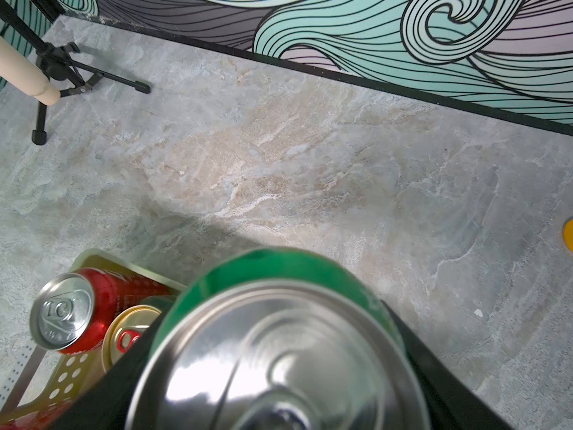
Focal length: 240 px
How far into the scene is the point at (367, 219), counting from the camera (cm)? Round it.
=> Roughly 33 cm.
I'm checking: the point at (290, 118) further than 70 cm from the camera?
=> no
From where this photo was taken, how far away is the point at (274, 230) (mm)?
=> I'd say 322 mm.
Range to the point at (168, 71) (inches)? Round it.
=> I'd estimate 17 in.
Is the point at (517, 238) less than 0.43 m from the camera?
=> yes
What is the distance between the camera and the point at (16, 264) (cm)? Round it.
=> Depth: 31 cm.
